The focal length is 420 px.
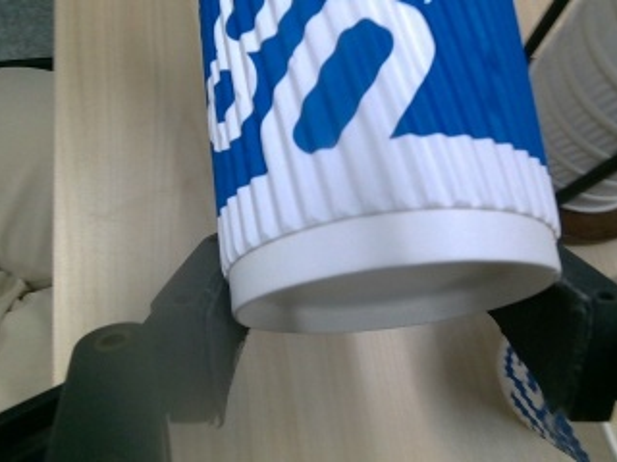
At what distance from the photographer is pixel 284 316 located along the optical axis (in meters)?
0.086

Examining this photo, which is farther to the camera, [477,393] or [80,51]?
[80,51]

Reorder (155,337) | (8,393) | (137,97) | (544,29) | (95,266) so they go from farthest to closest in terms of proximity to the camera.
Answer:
(8,393) → (137,97) → (95,266) → (544,29) → (155,337)

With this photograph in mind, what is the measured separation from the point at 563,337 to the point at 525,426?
0.143 metres

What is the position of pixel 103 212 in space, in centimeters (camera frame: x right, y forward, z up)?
(-10.4, 22.0, 0.9)

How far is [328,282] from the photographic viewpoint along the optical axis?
6.3 centimetres

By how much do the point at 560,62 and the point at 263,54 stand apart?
0.464 ft

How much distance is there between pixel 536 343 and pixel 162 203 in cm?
18.7

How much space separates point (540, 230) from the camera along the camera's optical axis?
6.3 centimetres

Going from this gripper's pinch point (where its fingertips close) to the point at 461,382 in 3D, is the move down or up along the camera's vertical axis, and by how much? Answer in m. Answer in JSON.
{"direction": "down", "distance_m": 0.064}

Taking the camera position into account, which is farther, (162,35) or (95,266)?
(162,35)

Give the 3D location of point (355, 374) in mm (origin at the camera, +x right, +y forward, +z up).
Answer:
(22, 193, -67)

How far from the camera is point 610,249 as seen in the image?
0.204 metres

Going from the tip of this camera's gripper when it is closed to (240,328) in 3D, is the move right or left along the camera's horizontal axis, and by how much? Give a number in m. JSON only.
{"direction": "left", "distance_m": 0.030}

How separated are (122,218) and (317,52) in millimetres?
186

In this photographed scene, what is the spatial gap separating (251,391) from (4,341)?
0.198 m

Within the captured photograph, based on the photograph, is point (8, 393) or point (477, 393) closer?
point (477, 393)

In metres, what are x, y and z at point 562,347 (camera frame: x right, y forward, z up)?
(0.046, 0.073, -0.021)

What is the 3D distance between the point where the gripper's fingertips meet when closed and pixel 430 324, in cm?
10.4

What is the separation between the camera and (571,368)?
0.070 meters

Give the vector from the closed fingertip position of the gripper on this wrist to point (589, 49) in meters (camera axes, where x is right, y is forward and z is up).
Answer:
(0.080, 0.025, 0.069)

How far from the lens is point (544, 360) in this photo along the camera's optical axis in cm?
7.9

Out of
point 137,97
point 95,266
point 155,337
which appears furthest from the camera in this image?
point 137,97

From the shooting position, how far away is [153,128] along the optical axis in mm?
232

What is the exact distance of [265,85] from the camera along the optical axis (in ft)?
0.211

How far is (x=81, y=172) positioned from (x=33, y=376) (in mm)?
142

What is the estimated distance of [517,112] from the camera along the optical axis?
63mm
